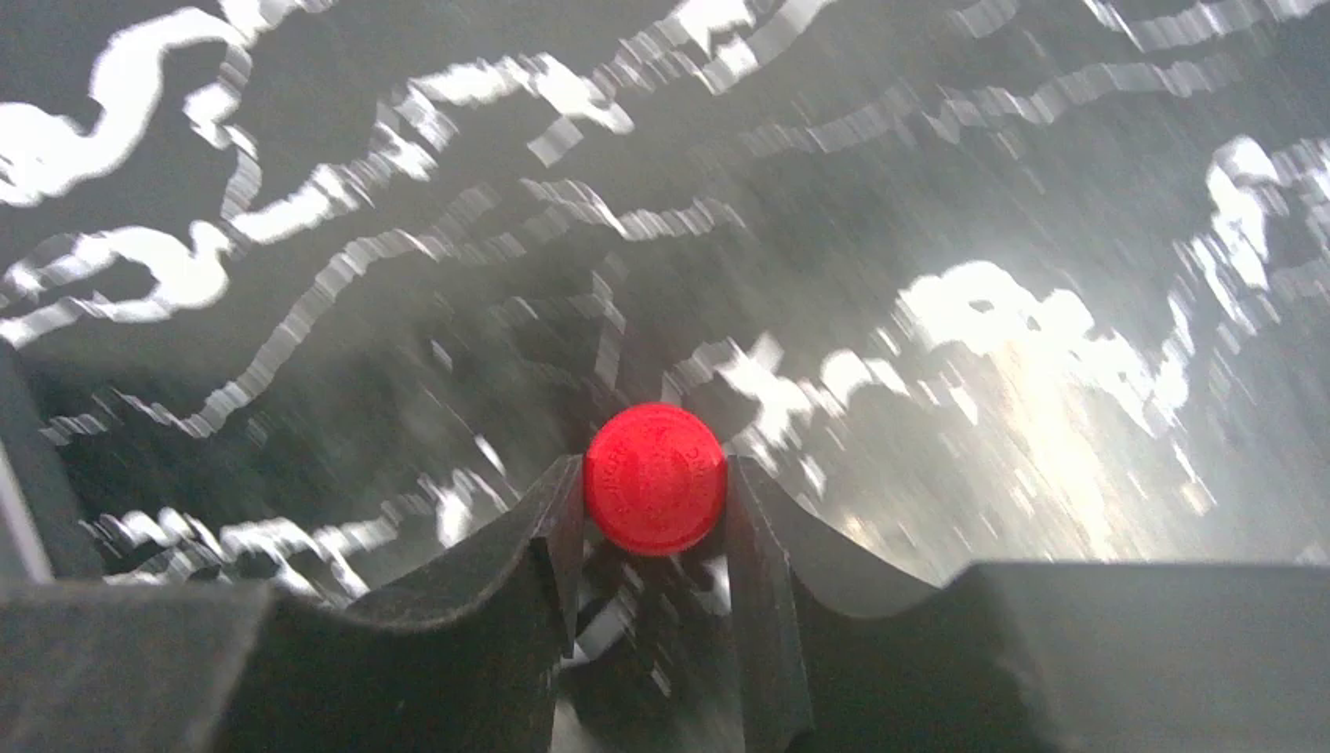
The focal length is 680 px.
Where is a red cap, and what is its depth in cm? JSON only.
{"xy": [653, 469], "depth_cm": 13.9}
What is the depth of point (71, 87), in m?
0.158
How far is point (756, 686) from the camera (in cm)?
9.2
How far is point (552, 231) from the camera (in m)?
0.157
